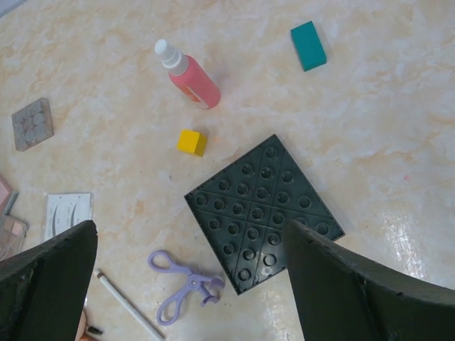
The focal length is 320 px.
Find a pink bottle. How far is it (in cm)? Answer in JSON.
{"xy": [190, 78], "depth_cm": 32.9}
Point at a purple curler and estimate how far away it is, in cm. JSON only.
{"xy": [196, 279], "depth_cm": 35.8}
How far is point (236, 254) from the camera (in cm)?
35.6
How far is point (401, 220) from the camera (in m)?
0.307
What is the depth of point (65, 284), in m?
0.111
